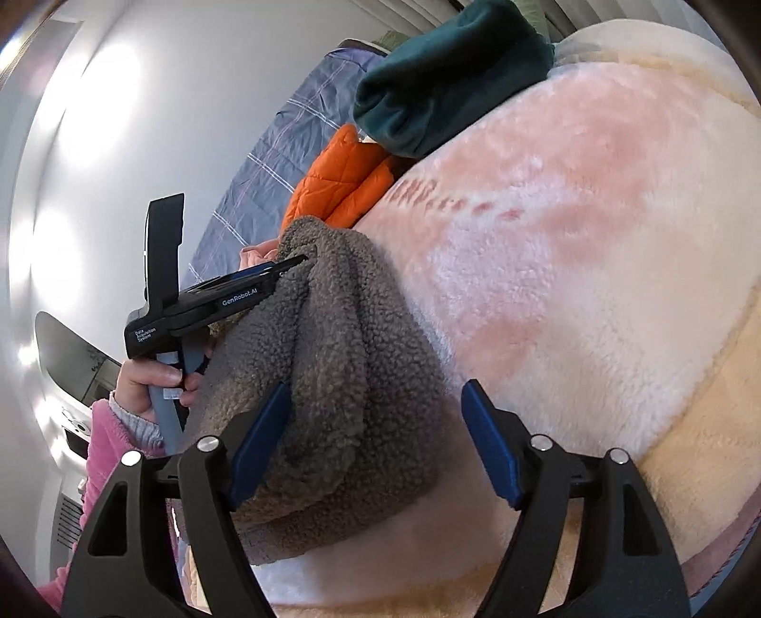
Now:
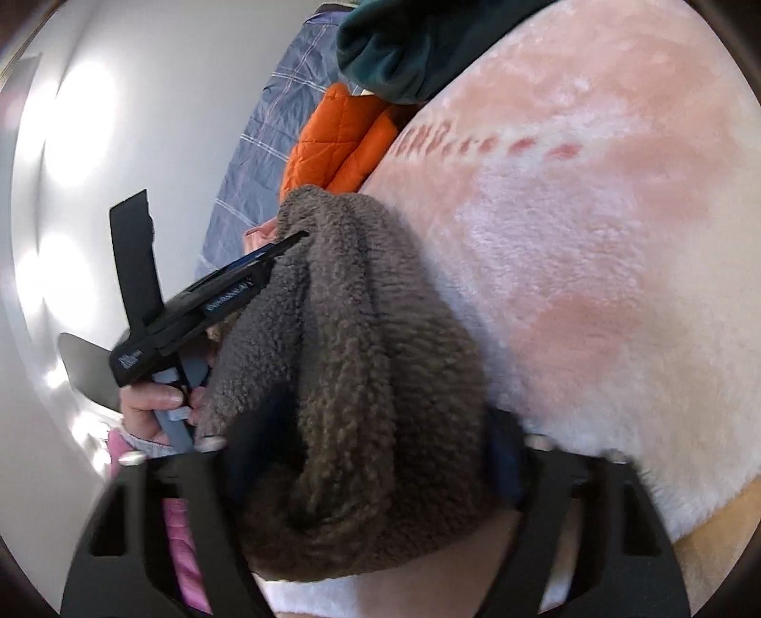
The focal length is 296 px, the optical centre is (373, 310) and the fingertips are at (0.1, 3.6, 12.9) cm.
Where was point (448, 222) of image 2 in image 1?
[421, 262]
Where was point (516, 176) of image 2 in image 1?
[474, 230]
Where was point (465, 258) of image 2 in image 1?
[430, 289]
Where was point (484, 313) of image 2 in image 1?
[439, 330]
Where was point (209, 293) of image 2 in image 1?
[225, 291]
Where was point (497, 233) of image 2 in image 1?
[455, 271]
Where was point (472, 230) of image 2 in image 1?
[438, 269]
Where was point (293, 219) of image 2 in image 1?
[295, 244]
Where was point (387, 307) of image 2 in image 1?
[374, 319]
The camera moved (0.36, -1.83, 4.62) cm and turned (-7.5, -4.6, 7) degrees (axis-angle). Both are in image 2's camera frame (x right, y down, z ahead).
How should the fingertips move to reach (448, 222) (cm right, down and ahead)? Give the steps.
In image 1: (421, 262)
Lens distortion: small
With the camera's turn undone = (421, 262) rotated by (7.5, 4.6, -7) degrees = (439, 213)
Shift in x = 439 - 448 = -9 px, too small to triangulate
Estimated depth ≈ 16.0 cm
Right of the camera ≈ 4.3 cm
Down from the camera ≈ -5.0 cm
From the fingertips = (right, down, depth) - fingertips = (4.3, -5.0, 16.0) - (0.1, 3.6, 12.9) = (4.2, -8.6, 3.1) cm
Is that point where the fingertips would close? no
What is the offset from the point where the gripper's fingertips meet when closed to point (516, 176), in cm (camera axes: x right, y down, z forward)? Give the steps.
In image 1: (474, 230)
Lens distortion: too large to triangulate
Estimated depth ≈ 11.5 cm
Right of the camera ≈ 6.6 cm
Down from the camera ≈ -6.3 cm
From the fingertips = (right, down, depth) - fingertips = (6.6, -6.3, 11.5) - (0.1, 3.6, 12.9) = (6.5, -9.9, -1.4) cm
Is that point where the fingertips would close? no
